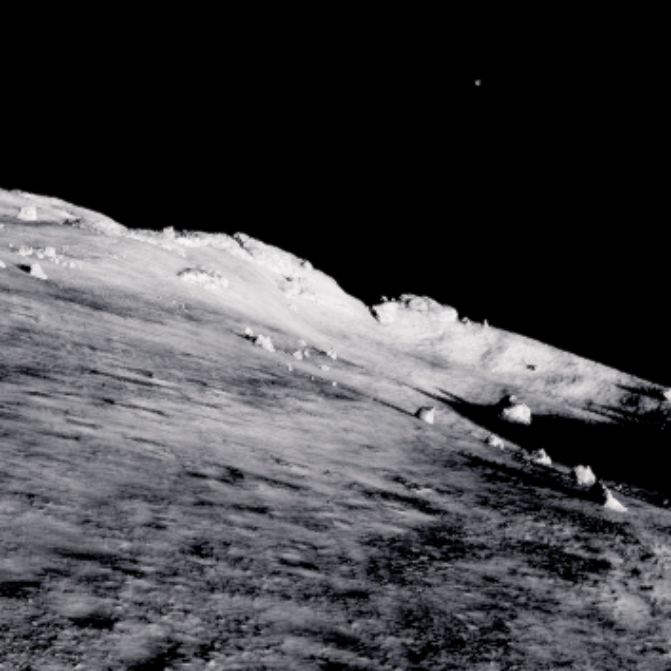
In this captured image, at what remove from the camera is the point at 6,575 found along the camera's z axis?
7145 millimetres

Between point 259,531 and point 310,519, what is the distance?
244 cm

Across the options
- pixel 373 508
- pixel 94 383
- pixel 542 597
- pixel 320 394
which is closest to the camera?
pixel 542 597

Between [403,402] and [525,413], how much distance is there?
50.8ft

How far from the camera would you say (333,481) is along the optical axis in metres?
20.3

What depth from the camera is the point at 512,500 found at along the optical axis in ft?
91.9

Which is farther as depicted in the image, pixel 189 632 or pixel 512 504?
pixel 512 504

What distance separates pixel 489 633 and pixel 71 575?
8.26 metres

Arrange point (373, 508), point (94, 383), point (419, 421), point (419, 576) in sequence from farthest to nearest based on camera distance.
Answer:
point (419, 421) → point (94, 383) → point (373, 508) → point (419, 576)

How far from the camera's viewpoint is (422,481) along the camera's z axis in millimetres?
26186

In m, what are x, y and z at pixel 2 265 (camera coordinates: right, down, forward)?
(-30.66, -6.43, 52.79)

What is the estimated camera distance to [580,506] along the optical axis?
1214 inches

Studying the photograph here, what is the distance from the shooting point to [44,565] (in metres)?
7.80

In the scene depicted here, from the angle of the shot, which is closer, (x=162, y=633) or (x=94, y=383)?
(x=162, y=633)

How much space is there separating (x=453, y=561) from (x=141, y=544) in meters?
9.29

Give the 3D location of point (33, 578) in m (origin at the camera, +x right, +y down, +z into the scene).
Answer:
(-4.05, 3.28, 7.32)

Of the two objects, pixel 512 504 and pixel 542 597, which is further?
pixel 512 504

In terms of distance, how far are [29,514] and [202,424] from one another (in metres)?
12.5

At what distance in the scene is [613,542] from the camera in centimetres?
2549

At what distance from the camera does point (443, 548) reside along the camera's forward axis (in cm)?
1715

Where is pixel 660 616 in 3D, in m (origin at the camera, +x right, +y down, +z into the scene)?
(9.19, 8.24, 18.56)

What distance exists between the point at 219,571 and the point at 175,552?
856 mm

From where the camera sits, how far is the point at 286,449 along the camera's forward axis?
22.9m
